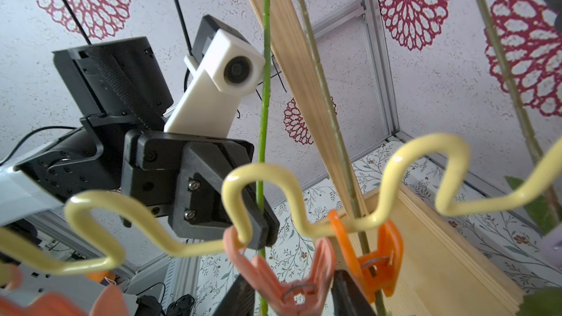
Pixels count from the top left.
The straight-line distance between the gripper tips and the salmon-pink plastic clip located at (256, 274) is 2.4 cm.
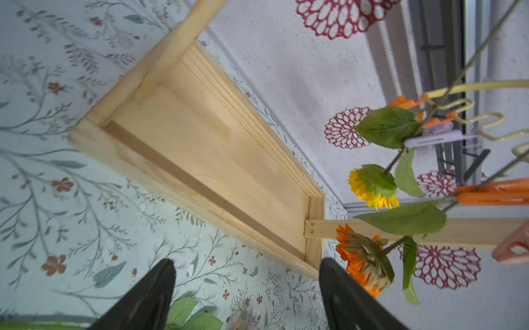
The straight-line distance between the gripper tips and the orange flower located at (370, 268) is 21.6 cm.
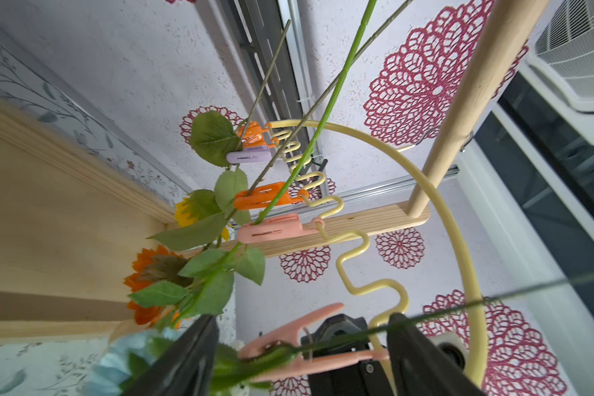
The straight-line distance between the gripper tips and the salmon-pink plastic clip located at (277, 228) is 12.2 cm.
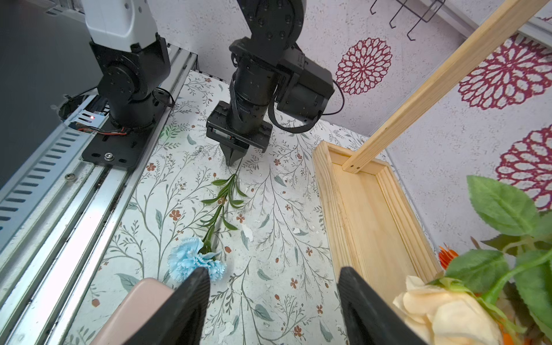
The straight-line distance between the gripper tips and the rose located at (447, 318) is 13.2 cm.
